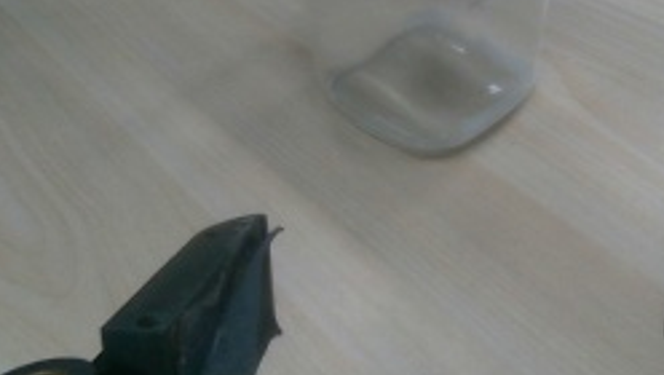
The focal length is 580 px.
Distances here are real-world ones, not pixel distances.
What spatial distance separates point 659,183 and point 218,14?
8.15 inches

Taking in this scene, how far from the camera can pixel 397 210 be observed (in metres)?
0.192

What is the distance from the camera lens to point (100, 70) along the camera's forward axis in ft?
0.865

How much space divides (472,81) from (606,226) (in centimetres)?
7.2

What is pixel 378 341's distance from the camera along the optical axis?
161 millimetres

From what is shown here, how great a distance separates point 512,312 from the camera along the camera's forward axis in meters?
0.162

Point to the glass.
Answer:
(440, 49)

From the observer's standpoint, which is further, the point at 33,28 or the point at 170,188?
the point at 33,28

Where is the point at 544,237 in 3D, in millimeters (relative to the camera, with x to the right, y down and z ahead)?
(68, 16, 178)

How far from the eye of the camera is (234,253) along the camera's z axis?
0.086 metres

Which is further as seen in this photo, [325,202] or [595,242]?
[325,202]

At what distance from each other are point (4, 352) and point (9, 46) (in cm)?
16.1

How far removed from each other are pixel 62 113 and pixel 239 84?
0.068 metres

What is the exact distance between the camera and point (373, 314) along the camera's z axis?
0.168 metres

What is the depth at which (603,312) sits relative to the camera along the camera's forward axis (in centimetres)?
15.7

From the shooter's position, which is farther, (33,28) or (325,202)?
(33,28)

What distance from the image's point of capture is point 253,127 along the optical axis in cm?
22.9

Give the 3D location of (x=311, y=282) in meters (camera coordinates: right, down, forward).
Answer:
(-0.006, 0.029, 0.178)
